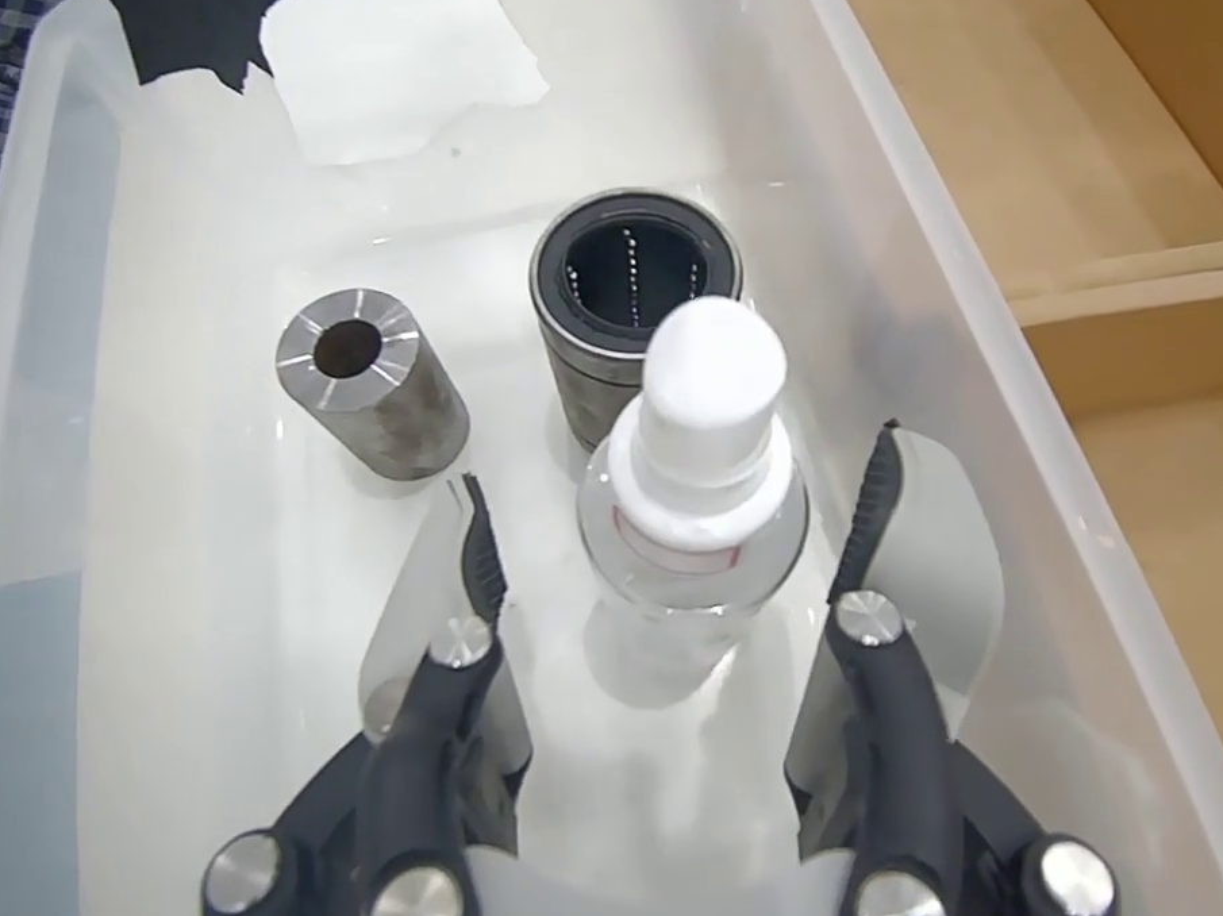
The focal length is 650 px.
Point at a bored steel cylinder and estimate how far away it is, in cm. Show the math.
Pixel: (373, 388)
Edge pixels: (303, 309), (458, 454)
Size in the image = sqrt((458 - 303)^2 + (454 - 309)^2) = 212 px
Physical size ≈ 5.9 cm
Depth = focal length * physical size / size in the image = 650 * 5.9 / 212 = 18.1 cm
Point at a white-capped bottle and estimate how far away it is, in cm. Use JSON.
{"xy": [697, 519], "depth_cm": 9.0}
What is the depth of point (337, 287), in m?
0.237
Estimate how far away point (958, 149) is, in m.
0.262
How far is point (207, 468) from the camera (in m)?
0.196
